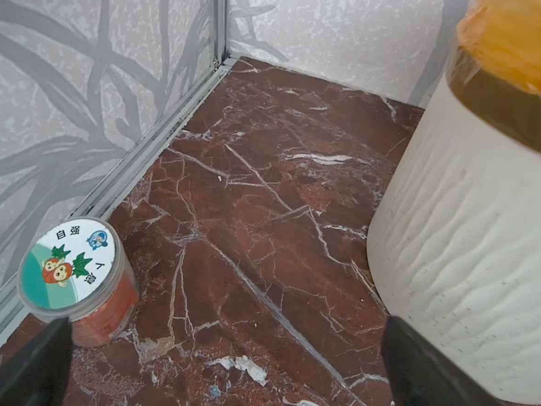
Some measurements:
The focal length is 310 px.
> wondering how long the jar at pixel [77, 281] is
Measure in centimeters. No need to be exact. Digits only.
11
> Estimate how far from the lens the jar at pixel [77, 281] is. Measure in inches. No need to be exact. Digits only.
10
